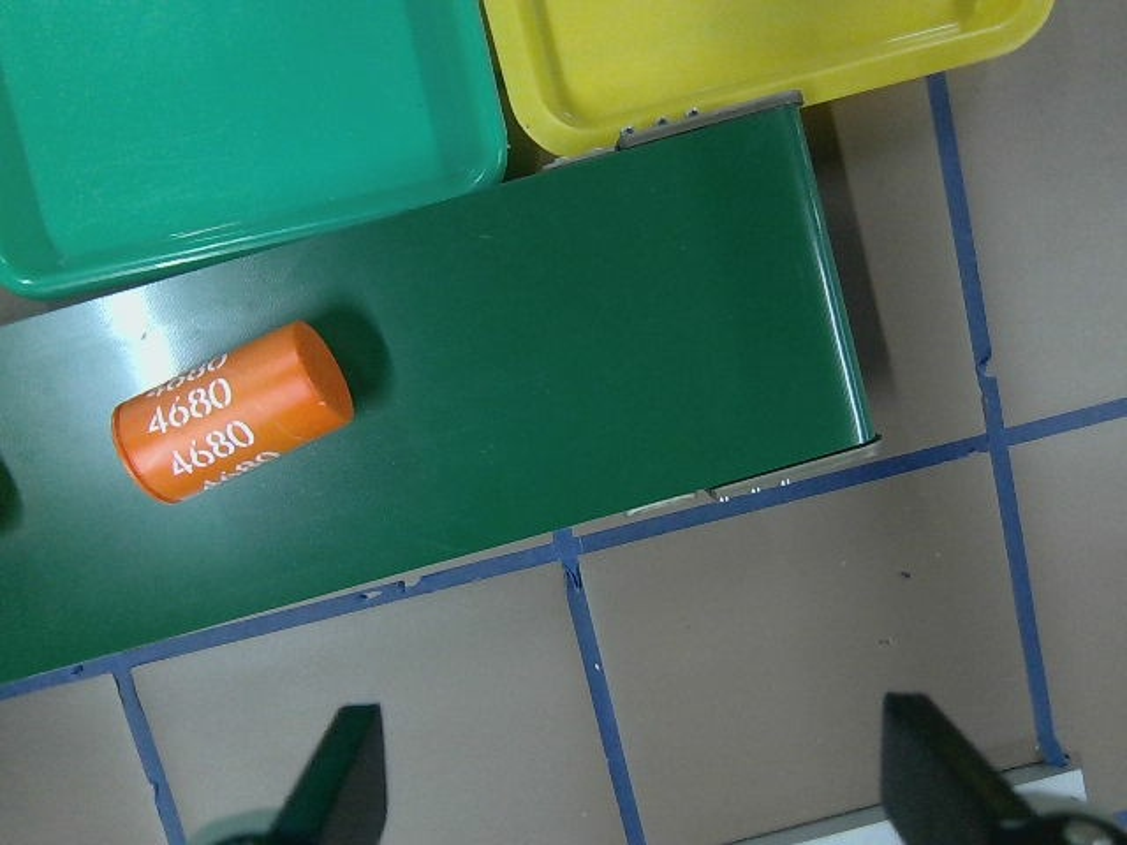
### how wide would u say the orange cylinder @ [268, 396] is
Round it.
2 inches

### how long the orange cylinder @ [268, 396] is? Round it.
4 inches

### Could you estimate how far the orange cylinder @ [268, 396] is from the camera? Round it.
13 inches

